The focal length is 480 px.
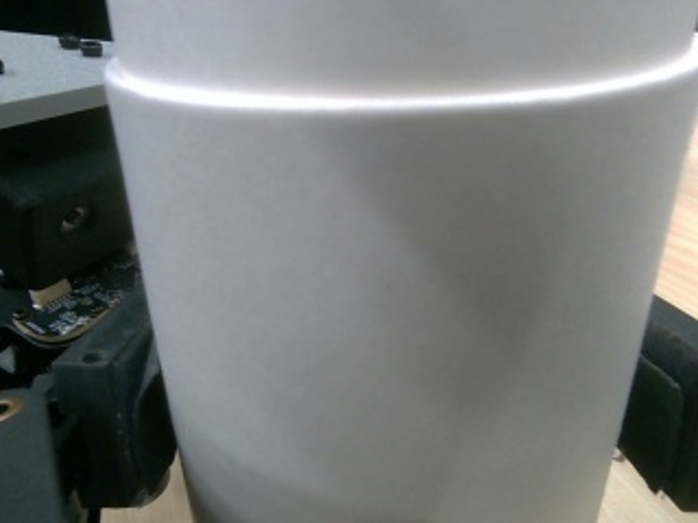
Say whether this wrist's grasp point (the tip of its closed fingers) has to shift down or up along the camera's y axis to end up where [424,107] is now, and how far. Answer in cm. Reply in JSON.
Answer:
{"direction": "up", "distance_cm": 1.9}

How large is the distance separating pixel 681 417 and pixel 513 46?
0.062 metres

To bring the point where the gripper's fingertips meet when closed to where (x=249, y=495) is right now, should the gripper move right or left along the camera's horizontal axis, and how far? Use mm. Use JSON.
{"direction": "left", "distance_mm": 19}

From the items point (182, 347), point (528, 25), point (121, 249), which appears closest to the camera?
point (528, 25)

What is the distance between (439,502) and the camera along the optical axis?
0.056 m

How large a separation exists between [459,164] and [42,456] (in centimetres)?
5.7

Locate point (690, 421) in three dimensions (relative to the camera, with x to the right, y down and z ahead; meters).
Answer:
(0.049, 0.023, 0.069)

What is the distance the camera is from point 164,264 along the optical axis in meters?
0.053

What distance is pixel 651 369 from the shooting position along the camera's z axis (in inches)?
2.91

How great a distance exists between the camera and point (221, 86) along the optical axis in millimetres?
42

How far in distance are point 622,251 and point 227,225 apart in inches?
1.58

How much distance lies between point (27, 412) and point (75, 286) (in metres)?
0.067

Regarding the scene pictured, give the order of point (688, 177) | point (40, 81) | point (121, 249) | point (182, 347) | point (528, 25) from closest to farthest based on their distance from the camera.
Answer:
1. point (528, 25)
2. point (182, 347)
3. point (40, 81)
4. point (121, 249)
5. point (688, 177)

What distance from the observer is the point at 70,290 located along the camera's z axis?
4.67 inches

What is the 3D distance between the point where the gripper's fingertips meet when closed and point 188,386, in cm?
6.0

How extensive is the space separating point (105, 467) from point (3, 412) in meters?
0.016

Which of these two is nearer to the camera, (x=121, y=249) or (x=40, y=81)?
(x=40, y=81)

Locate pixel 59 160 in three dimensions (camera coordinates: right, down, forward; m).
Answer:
(-0.066, -0.023, 0.107)

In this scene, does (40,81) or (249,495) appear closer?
(249,495)

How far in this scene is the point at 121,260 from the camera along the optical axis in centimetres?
13.4

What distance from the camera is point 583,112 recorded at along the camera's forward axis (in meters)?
0.041

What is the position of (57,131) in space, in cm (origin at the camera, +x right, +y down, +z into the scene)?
(-6.8, -3.0, 10.8)

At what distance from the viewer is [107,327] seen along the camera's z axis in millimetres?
73

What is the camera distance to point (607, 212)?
0.046 meters

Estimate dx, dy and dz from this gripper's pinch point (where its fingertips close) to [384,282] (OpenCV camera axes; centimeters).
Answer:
(-0.3, -0.5, -6.8)

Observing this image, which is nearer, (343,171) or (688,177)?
(343,171)
